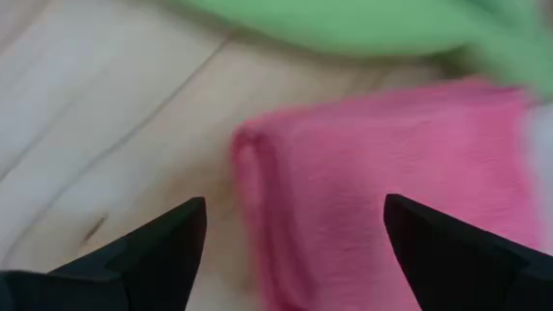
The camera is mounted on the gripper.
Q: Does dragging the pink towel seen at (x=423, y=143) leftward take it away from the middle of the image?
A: no
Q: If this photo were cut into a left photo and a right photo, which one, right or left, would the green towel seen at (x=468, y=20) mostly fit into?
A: right
